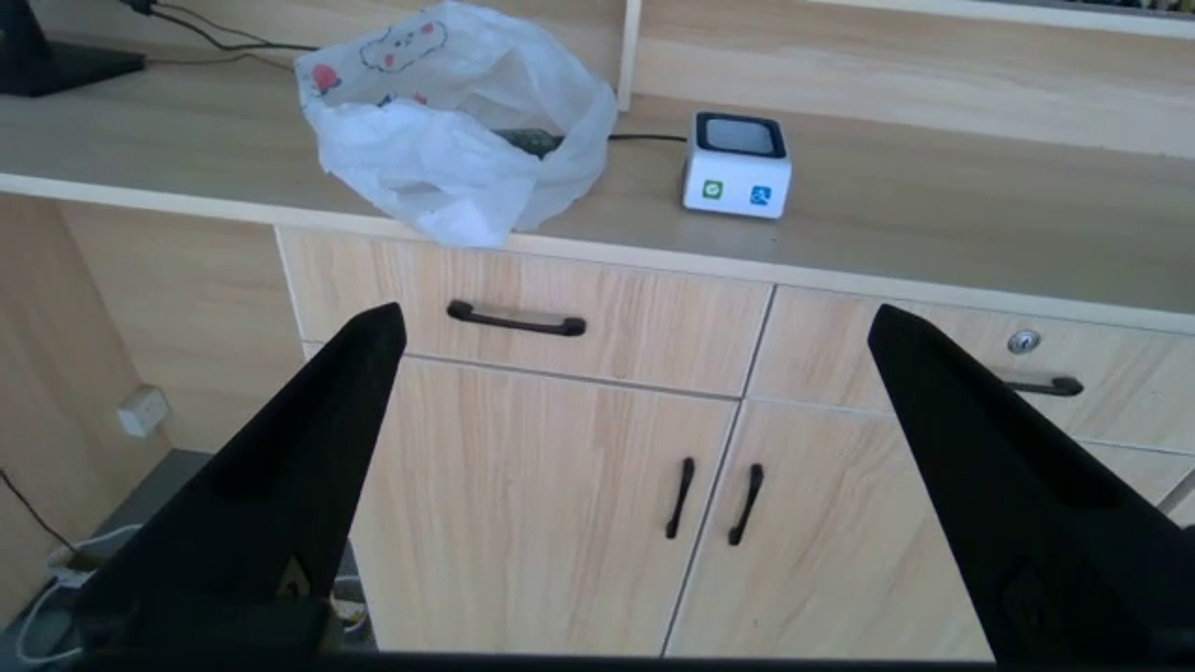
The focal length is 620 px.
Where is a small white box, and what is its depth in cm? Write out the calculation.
Location: (740, 161)
Endpoints: (688, 158), (790, 171)
Size in the image = √((790 - 688)² + (171 - 158)²) = 103 px
True size ≈ 9.1 cm
Depth = focal length × true size / size in the image = 620 × 9.1 / 103 = 54.8 cm
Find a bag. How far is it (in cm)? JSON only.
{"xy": [458, 75], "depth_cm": 67.1}
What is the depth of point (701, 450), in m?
0.64
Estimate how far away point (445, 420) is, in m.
0.65
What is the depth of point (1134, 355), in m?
0.53
